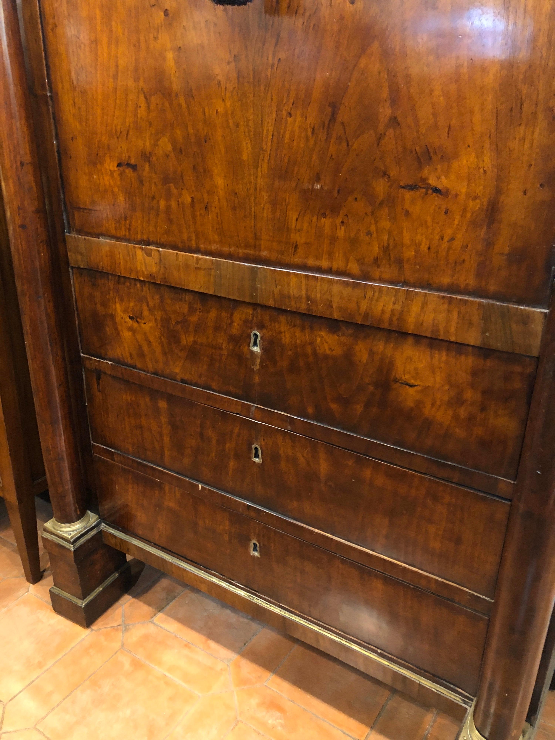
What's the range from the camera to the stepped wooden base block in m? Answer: 1.71 m
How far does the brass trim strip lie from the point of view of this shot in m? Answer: 1.48 m
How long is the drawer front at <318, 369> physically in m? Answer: 0.72 m
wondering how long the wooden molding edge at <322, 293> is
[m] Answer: 0.72 m
